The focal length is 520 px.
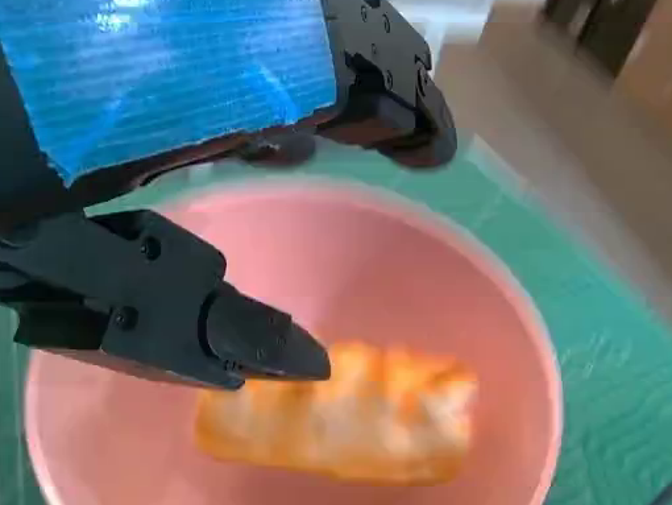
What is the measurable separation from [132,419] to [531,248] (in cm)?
33.7

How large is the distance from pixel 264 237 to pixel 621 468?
23.4 cm

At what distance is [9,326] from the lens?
0.975 ft

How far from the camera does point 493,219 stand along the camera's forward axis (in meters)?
0.45

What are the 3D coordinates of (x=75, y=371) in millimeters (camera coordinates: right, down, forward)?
(-91, 42, 182)

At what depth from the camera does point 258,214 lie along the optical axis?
256 millimetres

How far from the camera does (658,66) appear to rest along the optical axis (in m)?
2.15

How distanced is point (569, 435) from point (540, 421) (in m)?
0.14

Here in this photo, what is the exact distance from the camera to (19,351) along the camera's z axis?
0.29m

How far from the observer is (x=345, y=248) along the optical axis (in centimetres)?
26.6

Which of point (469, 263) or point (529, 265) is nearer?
point (469, 263)

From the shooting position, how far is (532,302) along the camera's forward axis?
14.67 inches

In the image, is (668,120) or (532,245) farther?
(668,120)

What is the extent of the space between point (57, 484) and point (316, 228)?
15.8 cm

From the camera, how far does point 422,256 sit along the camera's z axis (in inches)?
9.83

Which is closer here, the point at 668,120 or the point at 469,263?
the point at 469,263

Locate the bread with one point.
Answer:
[364, 419]

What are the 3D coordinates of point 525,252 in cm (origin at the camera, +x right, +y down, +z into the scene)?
(15.4, 0.0, 41.7)
